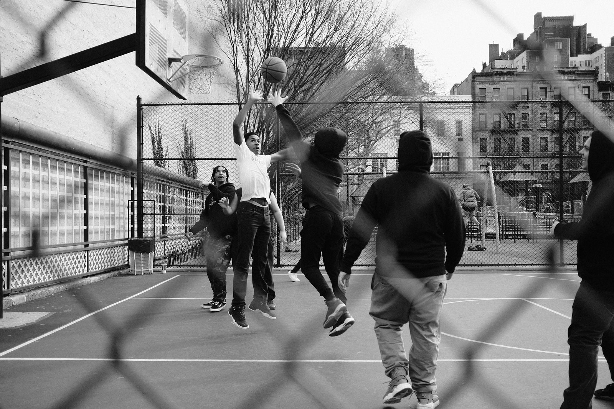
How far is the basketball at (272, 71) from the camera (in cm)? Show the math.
Endpoints: (274, 56), (274, 83)
Actual size ≈ 21.2 cm
Size in the image = 83 − 56 = 27 px
Focal length ≈ 470 px
Depth = focal length × actual size ÷ size in the image = 470 × 21.2 ÷ 27 = 369.0 cm
